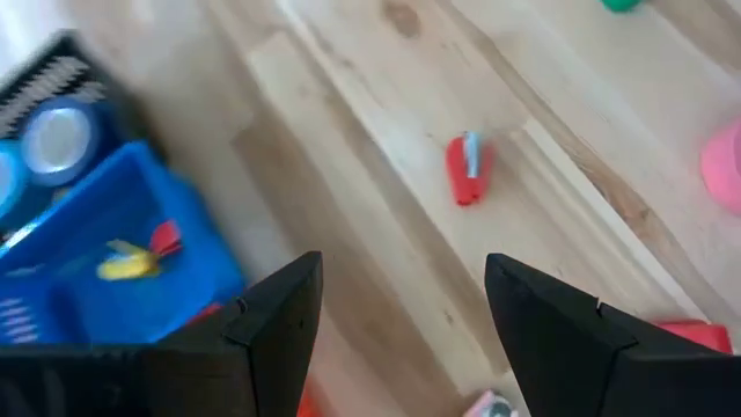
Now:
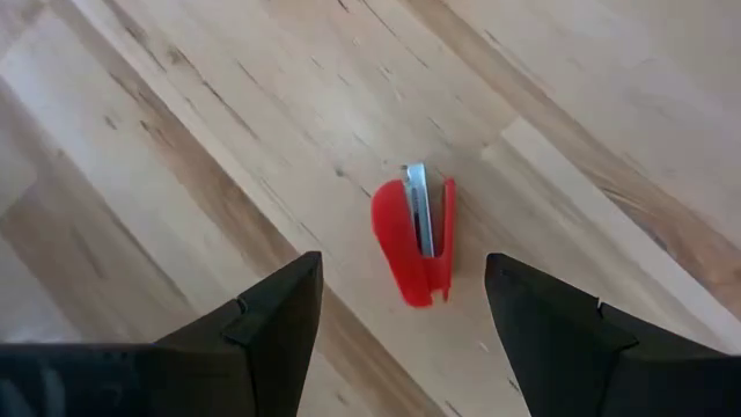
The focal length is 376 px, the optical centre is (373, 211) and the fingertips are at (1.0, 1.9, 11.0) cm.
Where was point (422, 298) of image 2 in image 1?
[465, 197]
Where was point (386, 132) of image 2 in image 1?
[457, 116]
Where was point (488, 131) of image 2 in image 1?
[515, 123]
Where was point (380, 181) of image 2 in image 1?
[450, 139]
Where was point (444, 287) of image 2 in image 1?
[479, 196]
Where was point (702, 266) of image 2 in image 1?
[622, 208]
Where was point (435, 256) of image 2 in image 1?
[477, 178]
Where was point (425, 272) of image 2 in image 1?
[469, 184]
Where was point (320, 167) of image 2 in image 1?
[418, 131]
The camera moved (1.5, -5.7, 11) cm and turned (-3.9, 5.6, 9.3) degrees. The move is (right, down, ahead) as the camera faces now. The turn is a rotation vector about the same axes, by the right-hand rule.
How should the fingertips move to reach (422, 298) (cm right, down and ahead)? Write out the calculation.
Same point in image 1: (465, 197)
Lens distortion: small
With the camera's turn undone = (465, 197) rotated by (3.9, -5.6, -9.3) degrees = (422, 160)
Shift in y = 160 - 298 = -138 px
Pixels from centre = 160 - 211 = -51 px
Depth = (focal length * move down - pixels from centre * move ahead) / shift = (376 * (-5.7) - (-51) * 11) / (-138) = (-2143.2 - (-561)) / (-138) = -1582.2 / (-138) = 11.5 cm
Right of the camera = (x - centre x) * depth / focal length = (422 - 373) * 11.5 / 376 = 1.5 cm
Down from the camera = (y - centre y) * depth / focal length = (298 - 211) * 11.5 / 376 = 2.7 cm
Offset = (right, down, depth) - fingertips = (1.5, 2.7, 11.5) - (1.0, 1.9, 11.0) = (0.5, 0.8, 0.5) cm
Between the fingers? yes
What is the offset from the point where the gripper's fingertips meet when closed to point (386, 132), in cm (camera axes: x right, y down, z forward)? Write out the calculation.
Same point in image 1: (457, 116)
Lens distortion: small
With the camera's turn undone = (457, 116) rotated by (3.9, -5.6, -9.3) degrees = (402, 80)
Shift in y = 80 - 132 = -52 px
Pixels from centre = 80 - 211 = -131 px
Depth = (focal length * move down - pixels from centre * move ahead) / shift = (376 * (-5.7) - (-131) * 11) / (-52) = (-2143.2 - (-1441)) / (-52) = -702.2 / (-52) = 13.5 cm
Right of the camera = (x - centre x) * depth / focal length = (386 - 373) * 13.5 / 376 = 0.5 cm
Down from the camera = (y - centre y) * depth / focal length = (132 - 211) * 13.5 / 376 = -2.8 cm
Offset = (right, down, depth) - fingertips = (0.5, -2.8, 13.5) - (1.0, 1.9, 11.0) = (-0.5, -4.7, 2.5) cm
Between the fingers? no
